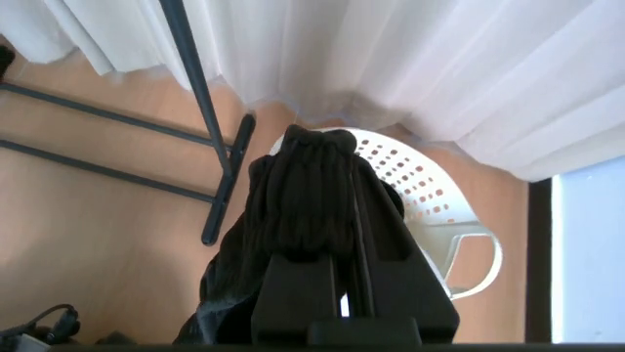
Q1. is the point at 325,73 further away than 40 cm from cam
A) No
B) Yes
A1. B) Yes

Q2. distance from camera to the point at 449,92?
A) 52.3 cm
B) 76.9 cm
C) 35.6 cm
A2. B) 76.9 cm

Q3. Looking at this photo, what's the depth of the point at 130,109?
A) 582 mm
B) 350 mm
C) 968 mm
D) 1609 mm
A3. C) 968 mm

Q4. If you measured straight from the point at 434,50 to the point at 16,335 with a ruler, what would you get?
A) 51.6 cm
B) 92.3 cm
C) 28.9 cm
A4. B) 92.3 cm

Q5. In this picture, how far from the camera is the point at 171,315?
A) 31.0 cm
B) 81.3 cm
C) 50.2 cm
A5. B) 81.3 cm

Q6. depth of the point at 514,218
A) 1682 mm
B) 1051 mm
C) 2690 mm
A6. B) 1051 mm

